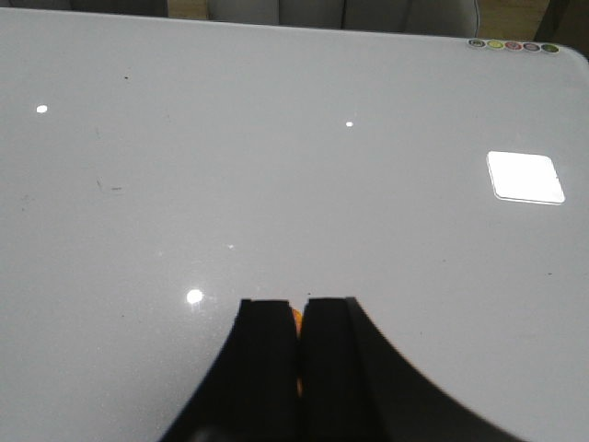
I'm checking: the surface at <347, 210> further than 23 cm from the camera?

yes

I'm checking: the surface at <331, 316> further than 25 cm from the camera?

no

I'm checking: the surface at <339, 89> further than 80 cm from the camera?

no

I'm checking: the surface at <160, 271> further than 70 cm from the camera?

no

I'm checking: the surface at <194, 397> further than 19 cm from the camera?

no

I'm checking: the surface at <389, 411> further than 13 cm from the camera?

no

